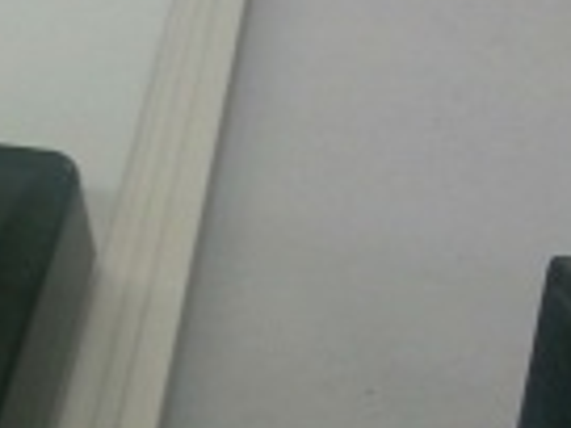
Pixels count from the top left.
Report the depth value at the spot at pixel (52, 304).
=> 14.6cm
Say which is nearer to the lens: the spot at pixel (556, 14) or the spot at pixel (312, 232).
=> The spot at pixel (312, 232)
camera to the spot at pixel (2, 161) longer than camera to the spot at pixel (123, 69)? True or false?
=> False
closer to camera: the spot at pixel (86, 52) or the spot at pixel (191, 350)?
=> The spot at pixel (191, 350)
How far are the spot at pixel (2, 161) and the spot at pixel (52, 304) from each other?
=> 2.7cm
